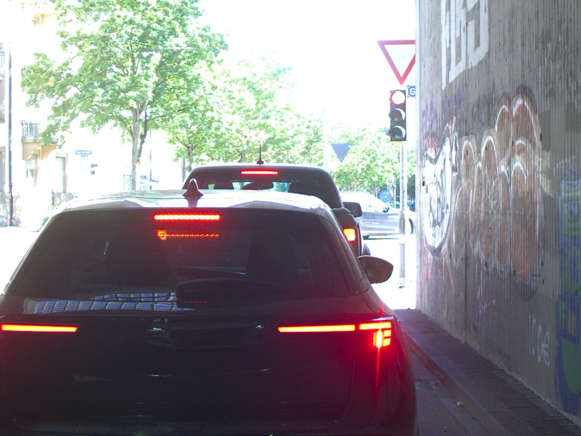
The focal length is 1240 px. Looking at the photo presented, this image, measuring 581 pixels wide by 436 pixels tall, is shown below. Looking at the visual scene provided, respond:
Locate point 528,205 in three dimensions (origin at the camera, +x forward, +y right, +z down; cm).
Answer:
(939, 180, -9)

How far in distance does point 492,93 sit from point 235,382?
712 centimetres

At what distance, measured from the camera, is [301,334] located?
4374mm

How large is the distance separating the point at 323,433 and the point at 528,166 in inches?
208

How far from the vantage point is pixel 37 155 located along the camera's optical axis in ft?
204

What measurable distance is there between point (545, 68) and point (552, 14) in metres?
0.50

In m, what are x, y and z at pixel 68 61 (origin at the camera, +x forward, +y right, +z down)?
(64.01, -11.40, -8.00)

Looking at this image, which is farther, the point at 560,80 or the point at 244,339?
the point at 560,80

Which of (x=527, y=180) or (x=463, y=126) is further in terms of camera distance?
(x=463, y=126)

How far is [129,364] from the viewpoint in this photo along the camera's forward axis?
14.0 feet

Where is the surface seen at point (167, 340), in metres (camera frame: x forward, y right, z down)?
(4.27, -0.42, 0.42)

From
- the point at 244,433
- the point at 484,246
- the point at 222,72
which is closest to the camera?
the point at 244,433

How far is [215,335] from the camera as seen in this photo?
14.1 ft

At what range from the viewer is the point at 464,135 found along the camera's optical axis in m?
12.7

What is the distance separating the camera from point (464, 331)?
497 inches

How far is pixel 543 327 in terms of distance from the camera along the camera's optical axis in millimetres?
8855

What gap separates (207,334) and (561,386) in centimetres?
462

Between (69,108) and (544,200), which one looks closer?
(544,200)

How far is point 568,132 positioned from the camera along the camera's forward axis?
810cm

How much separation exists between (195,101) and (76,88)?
22.4ft

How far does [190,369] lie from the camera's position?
4.42 m

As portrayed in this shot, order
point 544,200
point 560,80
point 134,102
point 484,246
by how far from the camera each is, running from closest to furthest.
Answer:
point 560,80
point 544,200
point 484,246
point 134,102

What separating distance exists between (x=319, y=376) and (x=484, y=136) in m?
7.26
